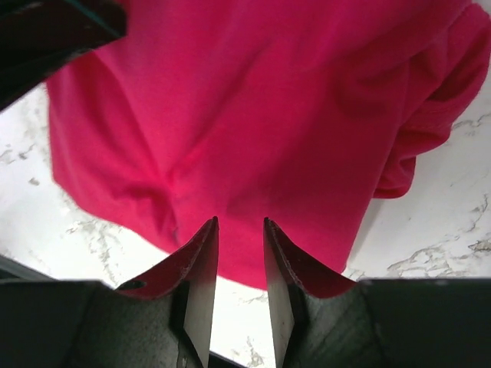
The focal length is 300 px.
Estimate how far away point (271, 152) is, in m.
0.139
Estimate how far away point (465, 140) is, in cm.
14.5
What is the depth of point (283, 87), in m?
0.125
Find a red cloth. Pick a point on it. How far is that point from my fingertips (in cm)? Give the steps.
Where the fingertips would meet: pixel (240, 226), depth ≈ 14.9 cm
Red cloth: pixel (242, 111), depth ≈ 13.4 cm
Forward = object depth - fingertip depth = 13.4 - 14.9 = -1.5 cm
Right of the fingertips ≈ 0.1 cm
Down from the fingertips ≈ -5.3 cm
Straight-line distance = sqrt(forward^2 + right^2 + down^2) = sqrt((-1.5)^2 + 0.1^2 + (-5.3)^2) = 5.5 cm
